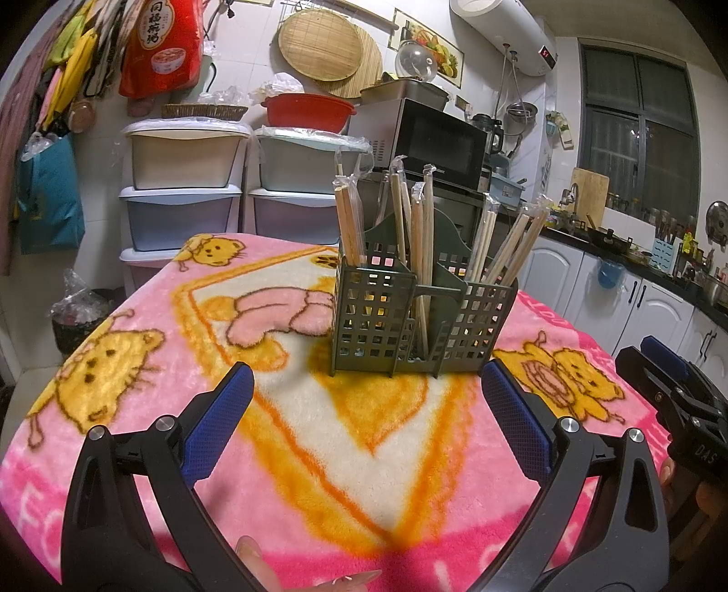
The range from the camera to the surface at (x=512, y=109) is 1520 mm.
The range from the camera to the surface at (x=377, y=369) is 268 mm.
The range from the camera to the surface at (x=280, y=256) is 570 mm.
The range from the camera to the pink cartoon blanket at (x=136, y=410) is 153 mm.
The range from the camera to the surface at (x=420, y=256) is 226 mm.
